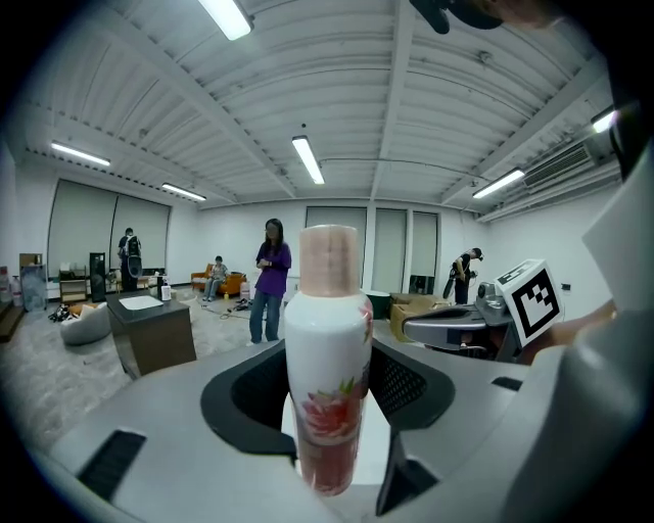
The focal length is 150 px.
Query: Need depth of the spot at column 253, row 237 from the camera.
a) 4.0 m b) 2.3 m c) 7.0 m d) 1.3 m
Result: a
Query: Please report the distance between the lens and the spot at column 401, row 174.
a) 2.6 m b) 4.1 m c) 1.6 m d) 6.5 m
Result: a
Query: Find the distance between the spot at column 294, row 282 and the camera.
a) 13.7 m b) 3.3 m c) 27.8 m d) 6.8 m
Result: b
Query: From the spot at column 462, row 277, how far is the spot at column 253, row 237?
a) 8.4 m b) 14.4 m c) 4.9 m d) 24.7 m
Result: c
